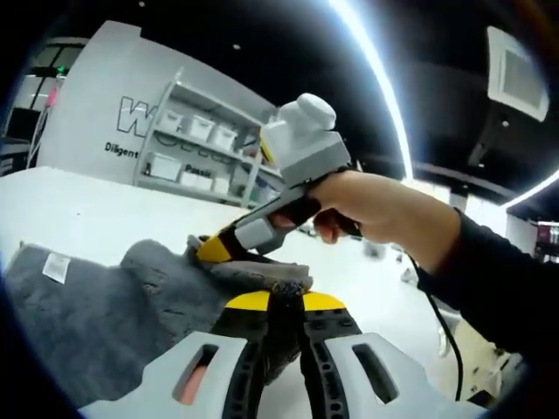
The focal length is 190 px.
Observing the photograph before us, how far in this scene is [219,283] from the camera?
0.467 ft

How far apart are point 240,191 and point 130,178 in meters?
1.883

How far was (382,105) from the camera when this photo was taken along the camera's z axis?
2.584m

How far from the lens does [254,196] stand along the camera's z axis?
10.750 feet

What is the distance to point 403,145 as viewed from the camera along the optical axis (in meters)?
2.935

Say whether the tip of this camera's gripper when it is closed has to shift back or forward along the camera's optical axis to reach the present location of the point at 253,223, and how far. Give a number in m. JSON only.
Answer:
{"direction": "forward", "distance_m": 0.022}

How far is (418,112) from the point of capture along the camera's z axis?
2.291 metres

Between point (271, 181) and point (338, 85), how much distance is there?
7.460ft

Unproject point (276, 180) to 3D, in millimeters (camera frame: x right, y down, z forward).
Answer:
(-126, -593, 3871)

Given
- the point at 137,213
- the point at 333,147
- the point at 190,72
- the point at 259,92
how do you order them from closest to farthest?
the point at 333,147 → the point at 137,213 → the point at 190,72 → the point at 259,92

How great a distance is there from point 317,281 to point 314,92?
133.20 inches

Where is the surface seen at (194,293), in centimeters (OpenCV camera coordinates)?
(-7.3, 7.1, 12.9)

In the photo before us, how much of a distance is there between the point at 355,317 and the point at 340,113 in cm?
395.3

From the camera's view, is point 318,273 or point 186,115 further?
point 186,115

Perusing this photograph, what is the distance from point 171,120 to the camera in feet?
5.536

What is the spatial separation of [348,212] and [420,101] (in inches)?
133.77

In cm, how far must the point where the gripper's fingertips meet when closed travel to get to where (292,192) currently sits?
7.0

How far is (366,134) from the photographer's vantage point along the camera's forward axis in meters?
3.814

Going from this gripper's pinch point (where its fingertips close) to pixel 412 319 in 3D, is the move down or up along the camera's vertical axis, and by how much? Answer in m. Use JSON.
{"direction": "down", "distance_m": 0.179}

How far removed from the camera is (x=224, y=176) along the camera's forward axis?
2834mm

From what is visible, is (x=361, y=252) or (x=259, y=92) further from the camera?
(x=259, y=92)

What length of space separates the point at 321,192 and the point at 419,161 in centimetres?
553.5

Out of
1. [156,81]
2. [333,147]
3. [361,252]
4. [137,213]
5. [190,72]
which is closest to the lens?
[333,147]

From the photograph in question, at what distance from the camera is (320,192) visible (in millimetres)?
148

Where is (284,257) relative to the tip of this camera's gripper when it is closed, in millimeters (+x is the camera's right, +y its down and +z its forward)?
(8, 82, 361)

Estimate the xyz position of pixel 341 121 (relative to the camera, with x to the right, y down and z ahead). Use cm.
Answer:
(133.3, -194.0, 367.7)

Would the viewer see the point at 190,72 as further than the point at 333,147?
Yes
